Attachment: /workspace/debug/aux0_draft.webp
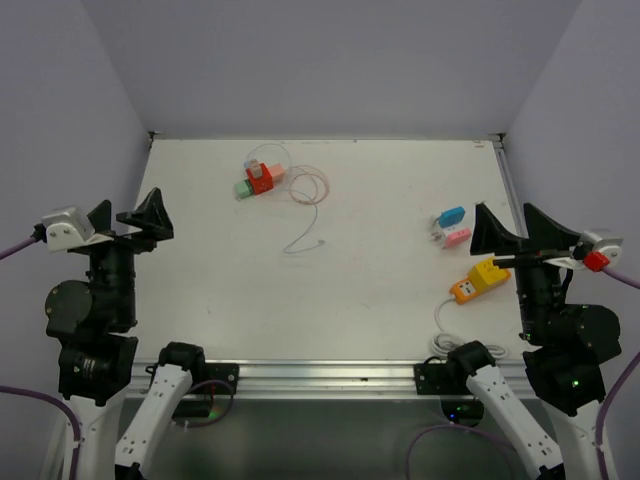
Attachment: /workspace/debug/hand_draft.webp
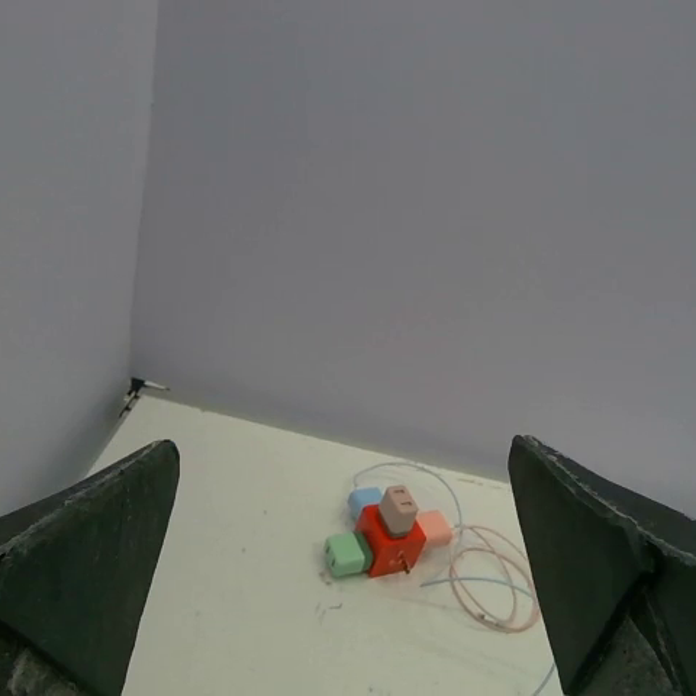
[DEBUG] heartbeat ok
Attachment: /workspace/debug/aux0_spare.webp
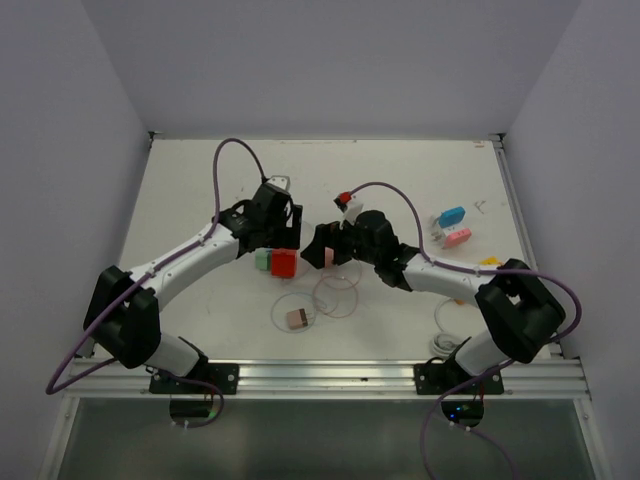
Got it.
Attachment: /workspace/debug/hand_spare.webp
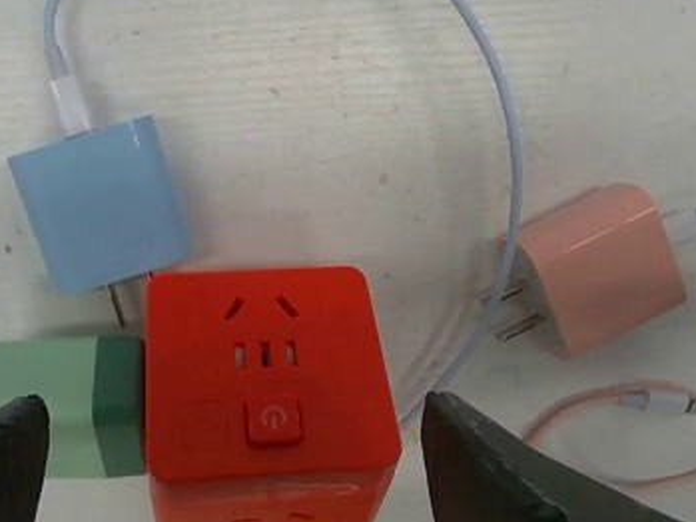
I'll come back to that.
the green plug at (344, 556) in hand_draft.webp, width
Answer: ~48 mm.
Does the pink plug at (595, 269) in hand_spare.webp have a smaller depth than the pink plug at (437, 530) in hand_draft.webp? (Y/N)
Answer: Y.
